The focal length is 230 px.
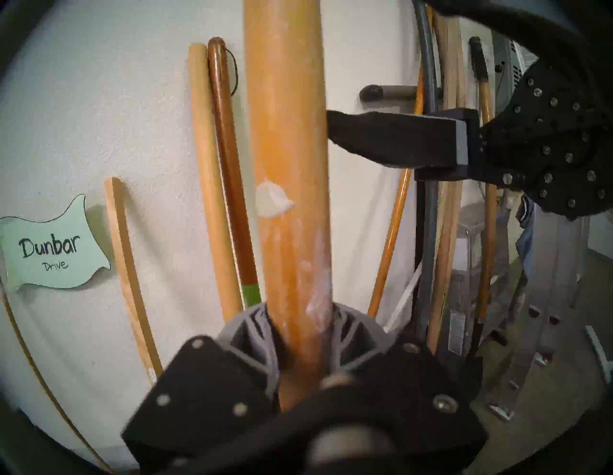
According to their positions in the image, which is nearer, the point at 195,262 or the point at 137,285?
the point at 137,285

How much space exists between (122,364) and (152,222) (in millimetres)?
336

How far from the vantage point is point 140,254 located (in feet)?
1.317

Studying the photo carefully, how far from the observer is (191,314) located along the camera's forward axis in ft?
1.589

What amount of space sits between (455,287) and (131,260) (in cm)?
93.3

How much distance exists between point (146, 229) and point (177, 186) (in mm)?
96

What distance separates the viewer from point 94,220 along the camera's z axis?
1.130 ft

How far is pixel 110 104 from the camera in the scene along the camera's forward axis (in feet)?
1.018

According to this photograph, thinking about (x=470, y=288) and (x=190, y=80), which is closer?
(x=190, y=80)

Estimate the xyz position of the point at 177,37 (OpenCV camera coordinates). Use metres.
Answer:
(-0.220, -0.345, 0.323)

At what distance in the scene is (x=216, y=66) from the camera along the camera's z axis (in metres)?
0.338

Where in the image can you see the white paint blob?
(271, 202)

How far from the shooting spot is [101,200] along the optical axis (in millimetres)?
345

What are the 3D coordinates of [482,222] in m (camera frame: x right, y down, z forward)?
(0.602, -0.054, 0.725)

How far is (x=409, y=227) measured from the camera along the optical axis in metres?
0.755

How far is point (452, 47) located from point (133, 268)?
872 mm

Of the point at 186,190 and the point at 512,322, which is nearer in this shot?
the point at 186,190

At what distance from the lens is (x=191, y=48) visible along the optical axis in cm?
32.0
